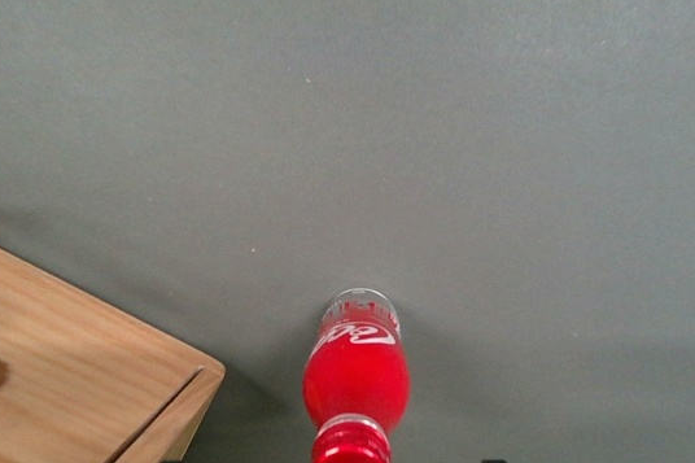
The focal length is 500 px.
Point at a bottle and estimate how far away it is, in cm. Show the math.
Pixel: (355, 383)
Opposite edges: (304, 399), (407, 399)
Span in pixels = 407 − 304 = 103 px
Actual span ≈ 4.7 cm
Depth = focal length × actual span / span in pixels = 500 × 4.7 / 103 = 22.8 cm
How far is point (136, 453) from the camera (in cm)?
21.7
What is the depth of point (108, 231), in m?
0.33
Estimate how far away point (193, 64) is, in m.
0.30
